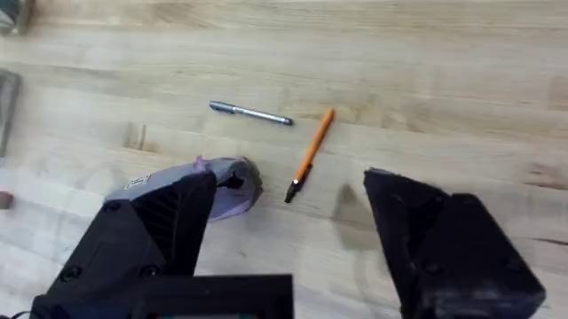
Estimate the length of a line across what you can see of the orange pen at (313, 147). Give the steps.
True span ≈ 14.5 cm
Edges: (288, 202), (332, 109)
Apparent span = sqrt((332 - 288)^2 + (202 - 109)^2) = 103 px
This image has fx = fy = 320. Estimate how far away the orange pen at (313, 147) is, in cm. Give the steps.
Depth = focal length * true span / apparent span = 320 * 14.5 / 103 = 45.0 cm
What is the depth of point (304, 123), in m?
0.472
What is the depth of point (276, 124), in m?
0.487
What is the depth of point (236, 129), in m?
0.508
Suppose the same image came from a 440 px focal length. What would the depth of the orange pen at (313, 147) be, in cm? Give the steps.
Depth = focal length * true span / apparent span = 440 * 14.5 / 103 = 61.9 cm
